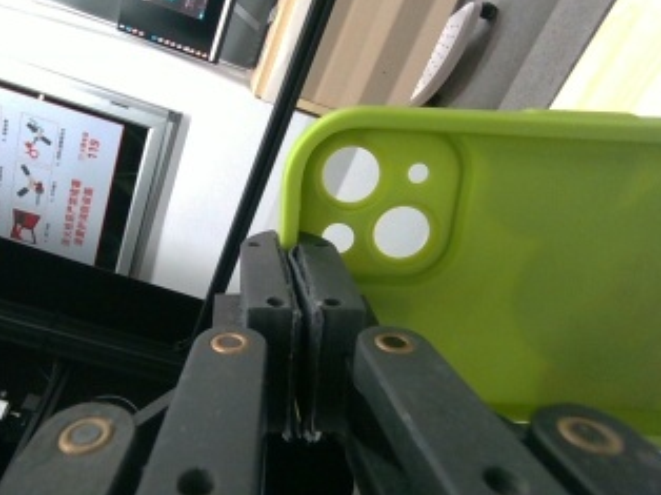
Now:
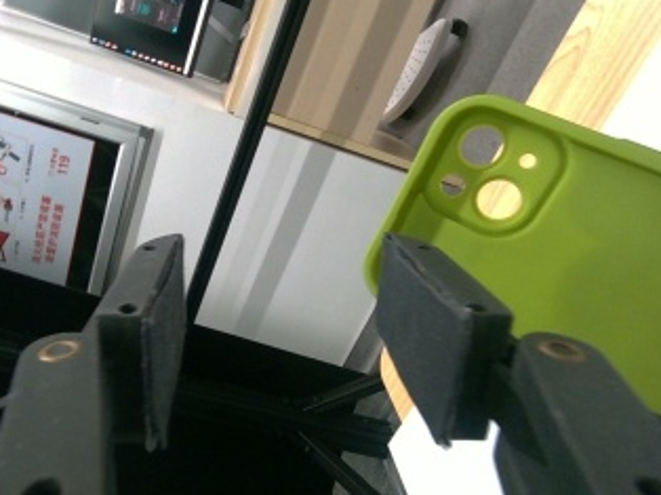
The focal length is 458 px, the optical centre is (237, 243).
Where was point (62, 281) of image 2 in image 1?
[90, 262]
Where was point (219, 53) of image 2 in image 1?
[245, 40]
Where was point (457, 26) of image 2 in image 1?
[487, 9]
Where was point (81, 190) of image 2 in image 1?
[109, 174]
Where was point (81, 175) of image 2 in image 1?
[110, 160]
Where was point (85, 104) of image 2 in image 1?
[114, 88]
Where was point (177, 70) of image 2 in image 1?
[203, 57]
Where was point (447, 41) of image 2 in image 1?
[475, 25]
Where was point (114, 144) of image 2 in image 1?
[143, 128]
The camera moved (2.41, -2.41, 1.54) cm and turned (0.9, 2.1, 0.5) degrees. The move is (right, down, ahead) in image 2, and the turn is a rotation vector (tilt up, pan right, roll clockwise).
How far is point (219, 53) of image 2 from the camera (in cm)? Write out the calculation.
In image 1: (245, 40)
Lens distortion: small
With the camera's turn undone = (245, 40) rotated by (-0.9, -2.1, -0.5) degrees = (226, 49)
Parallax in x = 226 - 219 = 7 px, too small to triangulate
Estimated depth ≈ 186.3 cm
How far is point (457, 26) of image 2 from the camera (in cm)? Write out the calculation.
In image 1: (487, 9)
Lens distortion: small
With the camera's turn undone = (487, 9) rotated by (-0.9, -2.1, -0.5) degrees = (462, 20)
Parallax in y = 20 - 26 = -6 px, too small to triangulate
Estimated depth ≈ 160.6 cm
